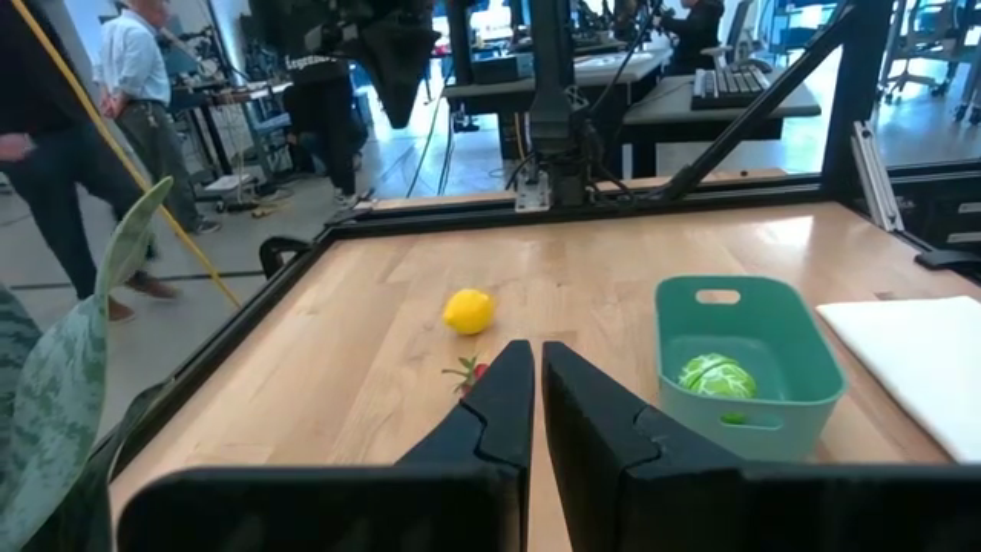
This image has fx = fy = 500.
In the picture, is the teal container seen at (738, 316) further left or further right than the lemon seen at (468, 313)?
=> right
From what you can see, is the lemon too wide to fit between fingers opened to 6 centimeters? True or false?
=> False
